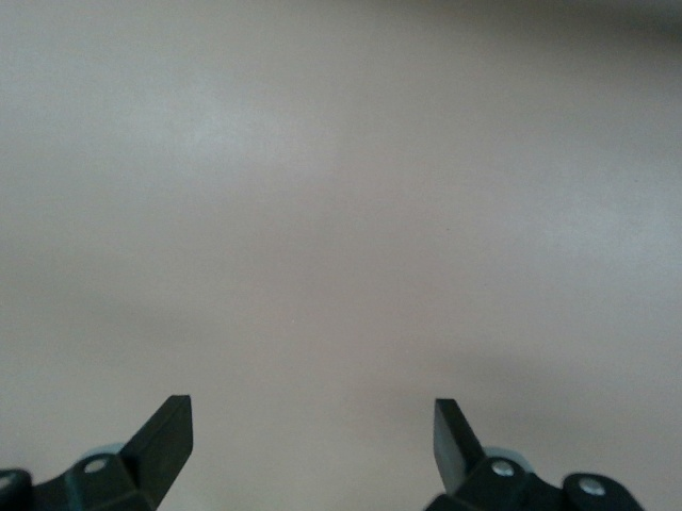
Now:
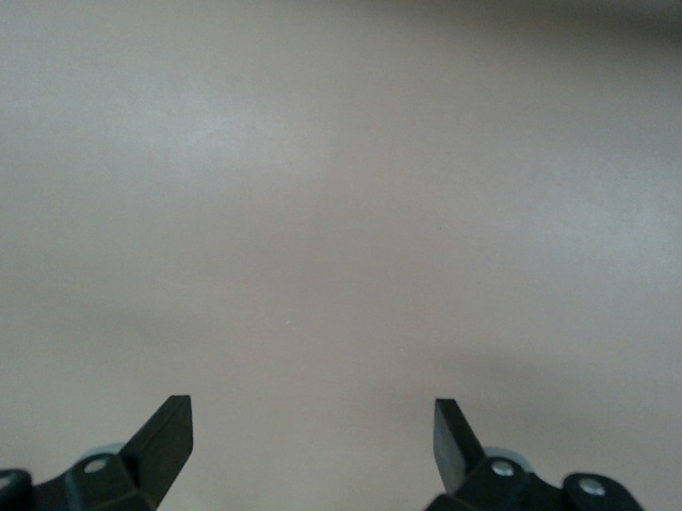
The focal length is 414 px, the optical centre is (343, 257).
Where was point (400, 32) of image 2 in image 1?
[410, 31]
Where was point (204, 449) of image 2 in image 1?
[204, 449]
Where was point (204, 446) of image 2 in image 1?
[204, 445]
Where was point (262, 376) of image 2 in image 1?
[265, 376]
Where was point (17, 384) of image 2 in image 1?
[17, 381]
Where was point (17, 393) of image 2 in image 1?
[16, 390]
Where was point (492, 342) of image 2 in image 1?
[499, 345]
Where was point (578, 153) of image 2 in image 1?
[587, 156]
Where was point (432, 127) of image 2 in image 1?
[441, 127]
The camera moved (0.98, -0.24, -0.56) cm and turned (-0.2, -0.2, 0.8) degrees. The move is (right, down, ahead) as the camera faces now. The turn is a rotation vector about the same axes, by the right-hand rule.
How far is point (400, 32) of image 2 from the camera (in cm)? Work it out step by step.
Same point in image 1: (410, 31)
Lens distortion: small
With the camera's turn undone = (410, 31) rotated by (0.2, 0.2, -0.8) degrees = (408, 28)
Parallax in x = 408 − 400 = 8 px, too small to triangulate
Estimated depth ≈ 52.6 cm
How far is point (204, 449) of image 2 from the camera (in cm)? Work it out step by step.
Same point in image 1: (204, 449)
Lens distortion: small
With the camera's turn undone = (204, 449) rotated by (0.2, 0.2, -0.8) degrees = (209, 449)
Parallax in x = 209 − 204 = 5 px, too small to triangulate
Estimated depth ≈ 58.7 cm
